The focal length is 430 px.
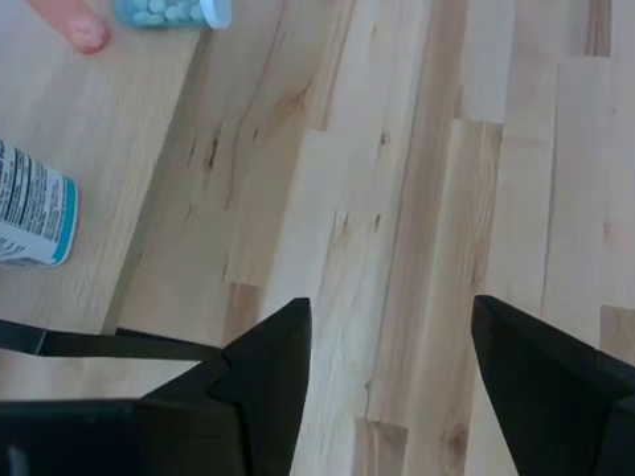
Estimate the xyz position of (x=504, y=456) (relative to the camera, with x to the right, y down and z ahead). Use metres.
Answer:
(0.134, 0.157, 0.295)

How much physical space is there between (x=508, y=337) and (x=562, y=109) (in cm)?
35.8

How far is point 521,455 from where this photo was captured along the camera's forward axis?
0.256 feet

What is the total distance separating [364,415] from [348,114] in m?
0.260

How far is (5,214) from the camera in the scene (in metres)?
0.191

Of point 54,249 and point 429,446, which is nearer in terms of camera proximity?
point 54,249

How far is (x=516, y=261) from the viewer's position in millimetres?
331

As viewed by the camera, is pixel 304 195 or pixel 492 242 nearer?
pixel 492 242

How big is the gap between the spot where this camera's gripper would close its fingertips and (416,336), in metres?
0.235

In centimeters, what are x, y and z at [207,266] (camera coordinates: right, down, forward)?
(-9.4, 2.4, 37.6)

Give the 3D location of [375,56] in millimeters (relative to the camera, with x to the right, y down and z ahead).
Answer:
(55, -174, 408)

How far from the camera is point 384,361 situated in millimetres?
328

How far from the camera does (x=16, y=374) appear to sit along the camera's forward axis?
0.378m

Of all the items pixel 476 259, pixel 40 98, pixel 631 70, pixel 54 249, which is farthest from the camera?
pixel 631 70

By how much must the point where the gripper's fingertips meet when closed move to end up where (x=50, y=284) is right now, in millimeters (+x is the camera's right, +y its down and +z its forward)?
(-153, 4, 118)

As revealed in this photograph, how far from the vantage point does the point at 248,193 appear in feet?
1.277

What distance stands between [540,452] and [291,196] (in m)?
0.324

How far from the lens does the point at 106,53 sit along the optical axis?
0.873 feet

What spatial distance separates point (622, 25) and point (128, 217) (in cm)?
44.7

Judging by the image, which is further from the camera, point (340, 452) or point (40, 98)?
point (340, 452)

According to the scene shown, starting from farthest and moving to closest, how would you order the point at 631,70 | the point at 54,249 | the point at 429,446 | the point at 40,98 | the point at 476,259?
the point at 631,70 > the point at 476,259 > the point at 429,446 > the point at 40,98 > the point at 54,249

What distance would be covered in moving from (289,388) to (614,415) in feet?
0.177

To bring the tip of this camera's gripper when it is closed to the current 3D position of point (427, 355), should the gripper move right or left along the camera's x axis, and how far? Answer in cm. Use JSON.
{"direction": "right", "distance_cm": 6.6}

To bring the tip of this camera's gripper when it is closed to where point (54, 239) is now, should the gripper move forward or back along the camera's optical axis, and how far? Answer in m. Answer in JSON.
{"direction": "forward", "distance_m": 0.110}

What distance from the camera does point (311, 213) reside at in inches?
14.70

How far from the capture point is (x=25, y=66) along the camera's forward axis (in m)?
0.273

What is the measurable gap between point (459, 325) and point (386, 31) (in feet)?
0.946
